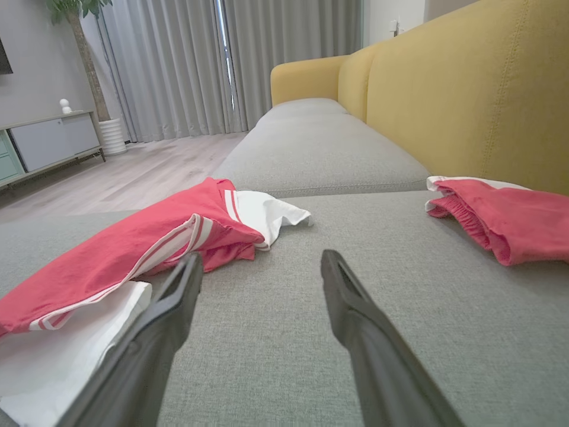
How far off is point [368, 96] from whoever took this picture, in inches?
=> 61 inches
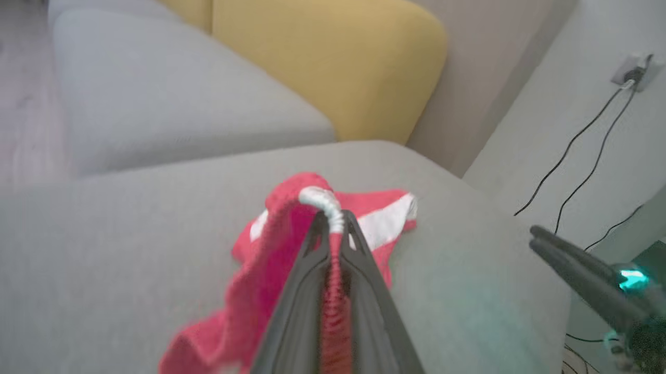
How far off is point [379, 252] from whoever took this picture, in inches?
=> 10 inches
